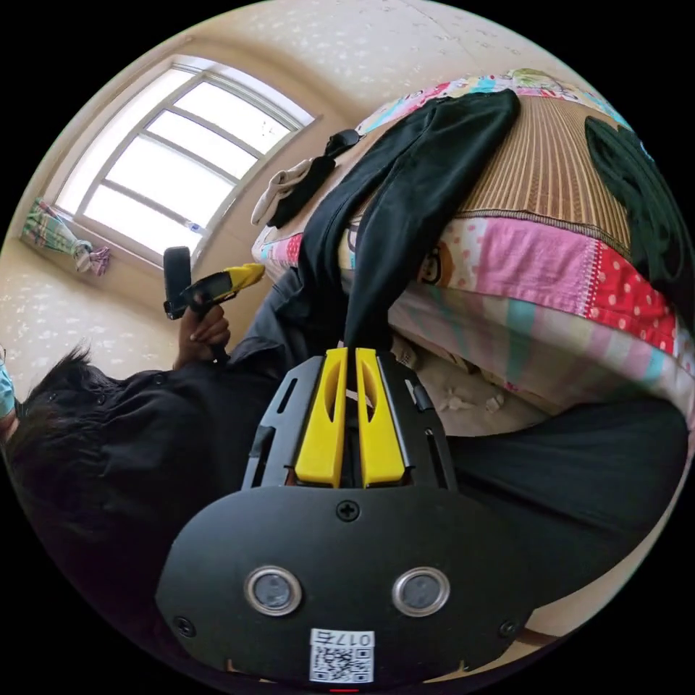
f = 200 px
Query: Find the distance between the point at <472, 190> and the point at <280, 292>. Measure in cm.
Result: 43.5 cm
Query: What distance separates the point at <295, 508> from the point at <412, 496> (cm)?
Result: 3.2 cm
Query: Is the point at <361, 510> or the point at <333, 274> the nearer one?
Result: The point at <361, 510>
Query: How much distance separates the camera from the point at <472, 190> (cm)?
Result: 16.7 cm
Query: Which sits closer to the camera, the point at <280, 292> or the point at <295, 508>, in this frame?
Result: The point at <295, 508>
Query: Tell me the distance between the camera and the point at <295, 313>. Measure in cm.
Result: 40.2 cm
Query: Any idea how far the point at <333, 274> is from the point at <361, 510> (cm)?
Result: 37.5 cm
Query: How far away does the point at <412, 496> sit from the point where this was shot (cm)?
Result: 4.7 cm
